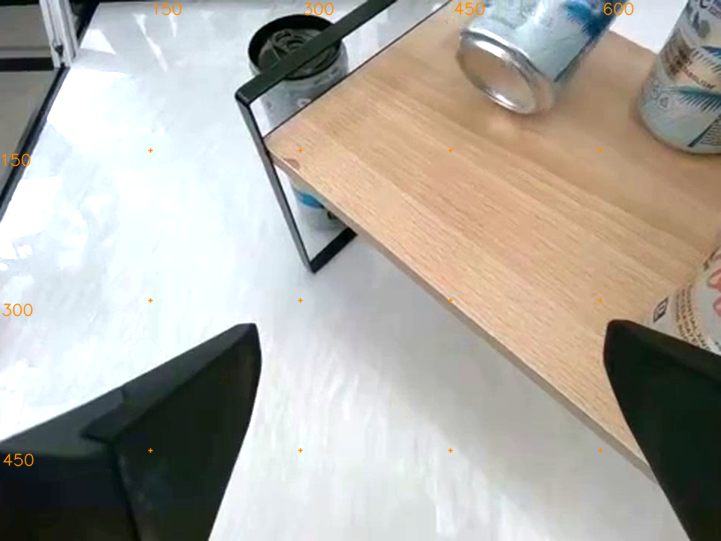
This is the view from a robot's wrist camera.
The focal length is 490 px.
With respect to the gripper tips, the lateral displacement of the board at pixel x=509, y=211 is 4.9 centimeters right.
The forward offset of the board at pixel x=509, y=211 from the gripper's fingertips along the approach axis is 13.1 centimeters.
